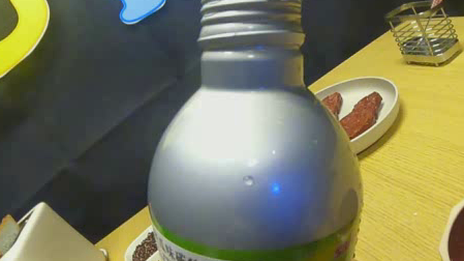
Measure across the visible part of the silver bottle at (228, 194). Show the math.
Physical size ≈ 5.6 cm
Edge pixels: (149, 194), (361, 194)
Size in pixels = 361 - 149 = 212 px
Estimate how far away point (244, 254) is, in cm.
7.8
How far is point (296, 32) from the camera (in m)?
0.08
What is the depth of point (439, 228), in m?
0.25
